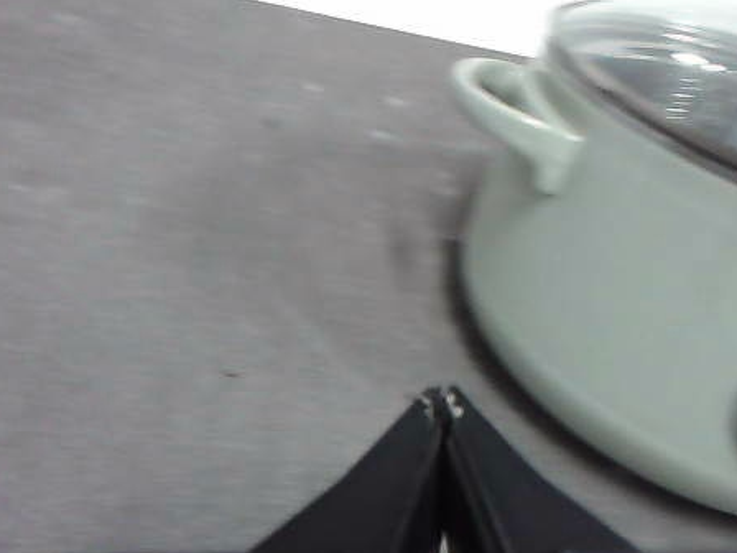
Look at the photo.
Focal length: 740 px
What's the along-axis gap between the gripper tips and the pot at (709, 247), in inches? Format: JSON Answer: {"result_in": 4.4}
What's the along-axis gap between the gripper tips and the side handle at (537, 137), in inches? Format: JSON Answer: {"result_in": 6.0}
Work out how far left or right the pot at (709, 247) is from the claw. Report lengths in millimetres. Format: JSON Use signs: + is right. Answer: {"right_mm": 86}
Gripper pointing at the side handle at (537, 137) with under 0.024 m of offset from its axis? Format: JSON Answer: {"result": false}
